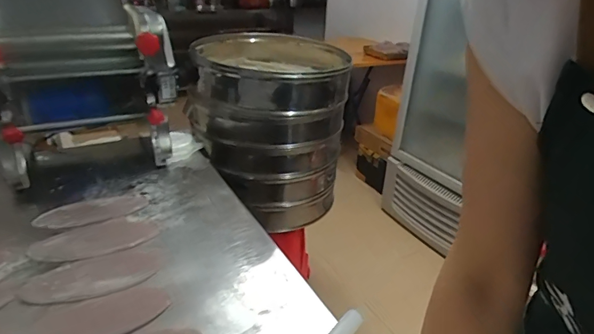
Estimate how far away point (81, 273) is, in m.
0.663
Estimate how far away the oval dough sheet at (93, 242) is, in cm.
74.3
